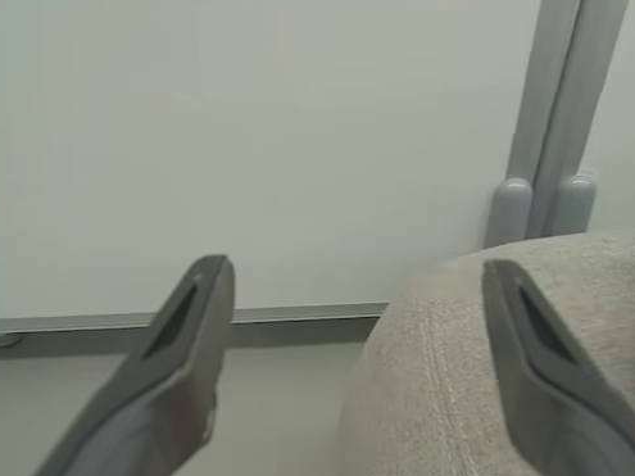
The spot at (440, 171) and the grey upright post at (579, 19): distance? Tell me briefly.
Straight line: 180 millimeters.
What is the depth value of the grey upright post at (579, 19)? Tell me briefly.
That's 534 millimeters.
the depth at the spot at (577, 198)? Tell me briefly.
The camera is 621 millimeters from the spot at (577, 198).
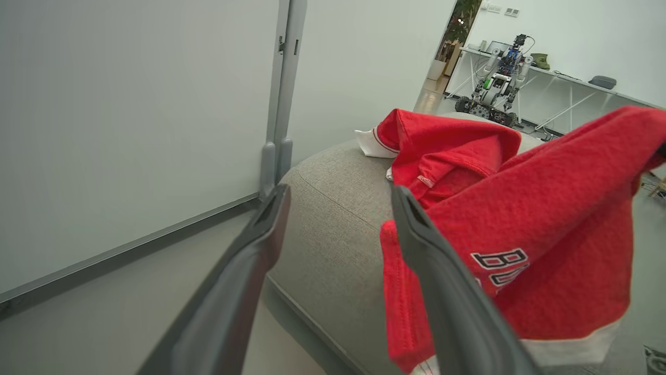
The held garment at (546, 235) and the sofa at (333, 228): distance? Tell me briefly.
Straight line: 258 millimeters.
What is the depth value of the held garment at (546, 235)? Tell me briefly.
That's 134 millimeters.
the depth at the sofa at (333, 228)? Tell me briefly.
The camera is 361 millimeters from the sofa at (333, 228).
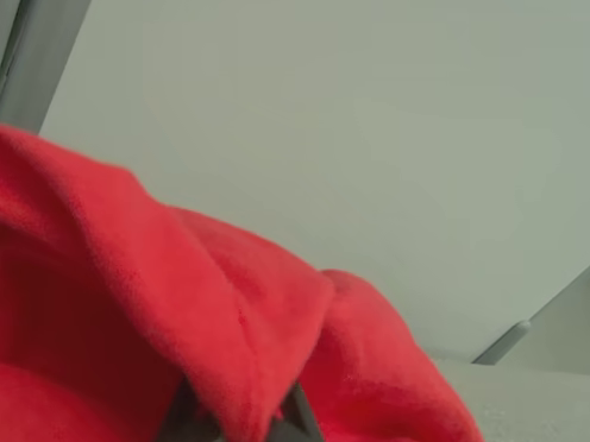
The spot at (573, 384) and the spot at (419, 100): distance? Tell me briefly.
Straight line: 340 millimeters.
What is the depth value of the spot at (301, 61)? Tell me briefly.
That's 557 millimeters.
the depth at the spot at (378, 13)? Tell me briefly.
The camera is 559 millimeters from the spot at (378, 13).
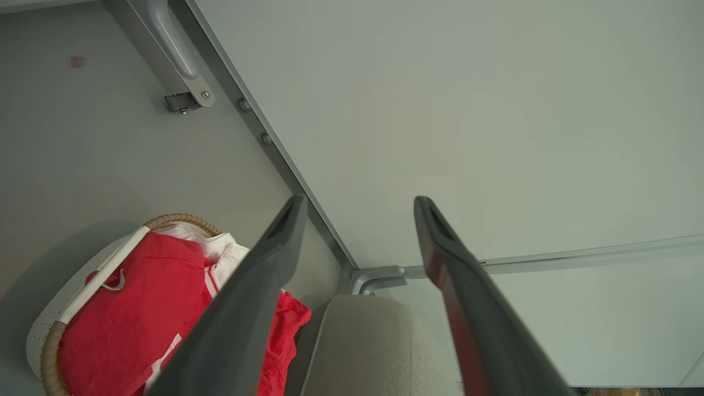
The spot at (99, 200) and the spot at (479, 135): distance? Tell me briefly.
Straight line: 687 millimeters.
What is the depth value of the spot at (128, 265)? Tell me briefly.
That's 266 millimeters.
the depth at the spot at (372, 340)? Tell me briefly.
The camera is 563 millimeters from the spot at (372, 340).
